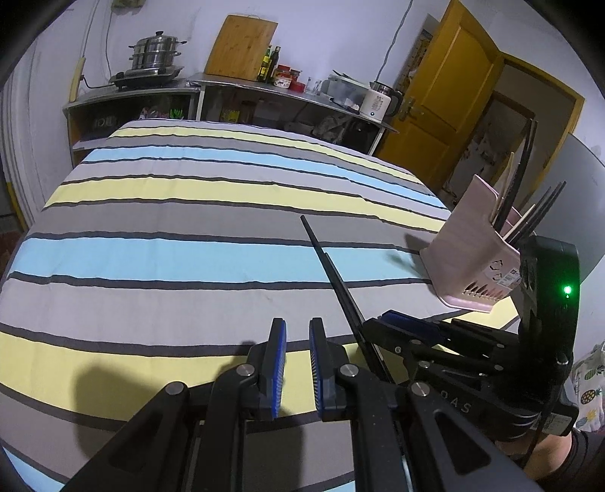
> Going by depth from the camera, is the surface at (163, 366) the nearer one relative to the surface at (298, 281)?
Options: Yes | No
Yes
> Find the depth of the surface at (351, 108).
Options: 208.9 centimeters | 107.2 centimeters
107.2 centimeters
> distance camera the surface at (266, 231)
Options: 11.9 centimeters | 22.4 centimeters
22.4 centimeters
> How far away from the viewer does the surface at (471, 374) sit?
Options: 3.7 centimeters | 14.5 centimeters | 5.9 centimeters | 9.2 centimeters
9.2 centimeters
